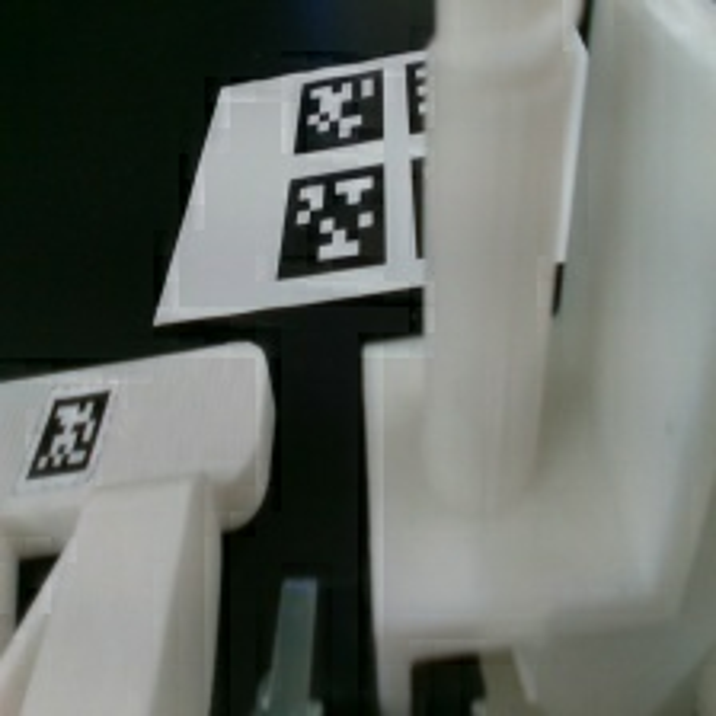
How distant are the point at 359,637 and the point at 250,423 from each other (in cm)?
5.0

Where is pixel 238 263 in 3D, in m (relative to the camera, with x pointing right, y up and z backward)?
(-0.057, 0.023, -0.231)

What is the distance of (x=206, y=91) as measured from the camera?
12.67 inches

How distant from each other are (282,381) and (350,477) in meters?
0.040

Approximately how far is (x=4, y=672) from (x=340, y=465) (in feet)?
0.312

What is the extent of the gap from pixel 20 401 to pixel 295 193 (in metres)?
0.127

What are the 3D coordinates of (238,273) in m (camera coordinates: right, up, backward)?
(-0.056, 0.020, -0.227)

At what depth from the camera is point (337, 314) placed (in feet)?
0.673

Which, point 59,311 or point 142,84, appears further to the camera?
point 142,84

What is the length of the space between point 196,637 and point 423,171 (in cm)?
16.5

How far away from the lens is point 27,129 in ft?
1.090

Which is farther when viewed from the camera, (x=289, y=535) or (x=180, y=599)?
(x=289, y=535)

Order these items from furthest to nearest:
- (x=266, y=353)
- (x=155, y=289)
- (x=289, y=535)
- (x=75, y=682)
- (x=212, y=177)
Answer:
(x=212, y=177) → (x=155, y=289) → (x=266, y=353) → (x=289, y=535) → (x=75, y=682)

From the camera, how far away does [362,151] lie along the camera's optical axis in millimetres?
262

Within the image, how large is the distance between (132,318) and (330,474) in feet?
0.362

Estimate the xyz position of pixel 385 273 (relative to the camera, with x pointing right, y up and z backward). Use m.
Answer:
(0.009, 0.019, -0.213)

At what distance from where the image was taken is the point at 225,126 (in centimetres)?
29.6

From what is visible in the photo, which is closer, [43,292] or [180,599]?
[180,599]

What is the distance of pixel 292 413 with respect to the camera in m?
0.182

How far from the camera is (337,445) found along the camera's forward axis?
173 mm

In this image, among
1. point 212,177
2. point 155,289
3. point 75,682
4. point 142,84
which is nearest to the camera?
point 75,682

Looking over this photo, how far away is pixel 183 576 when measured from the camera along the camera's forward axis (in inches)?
4.95

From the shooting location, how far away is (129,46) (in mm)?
375
